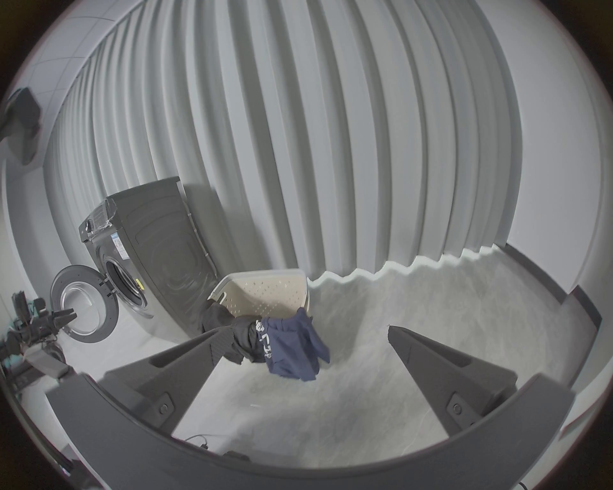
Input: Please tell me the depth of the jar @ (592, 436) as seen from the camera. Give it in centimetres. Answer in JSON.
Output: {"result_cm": null}
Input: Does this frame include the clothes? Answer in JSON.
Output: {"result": true}
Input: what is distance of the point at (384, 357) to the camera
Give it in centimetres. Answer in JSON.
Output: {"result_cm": 56.8}
